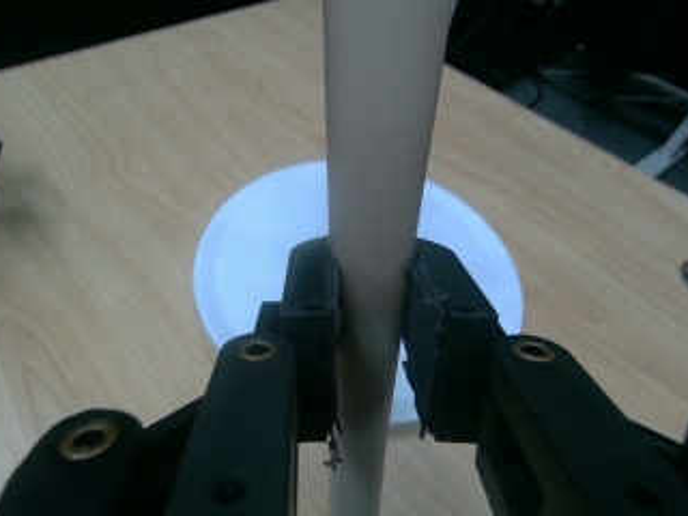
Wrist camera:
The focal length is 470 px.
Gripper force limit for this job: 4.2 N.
<question>What distance is the point at (x=29, y=355) from the camera at (inches)?</question>
<answer>~9.8 inches.</answer>
<question>Depth check: which is nearer the camera, the point at (x=336, y=271) or the point at (x=308, y=181)?</question>
<answer>The point at (x=336, y=271).</answer>
<question>From where the camera is, is the point at (x=536, y=93) the more distant one compared to the point at (x=123, y=250)? Return a boolean.</question>
<answer>True</answer>
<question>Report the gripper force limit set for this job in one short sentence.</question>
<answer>The gripper force limit is 4.2 N.</answer>
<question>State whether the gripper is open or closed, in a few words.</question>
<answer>Closed around an object</answer>
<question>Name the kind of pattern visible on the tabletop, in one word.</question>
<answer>Woodgrain</answer>
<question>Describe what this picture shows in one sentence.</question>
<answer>A black two-fingered gripper holds a pale, smooth cylindrical object above a round white plate on a light wooden table.</answer>
<question>From the camera's point of view, is the spot at pixel (x=373, y=170) more than 7.5 inches away? Return a boolean.</question>
<answer>False</answer>
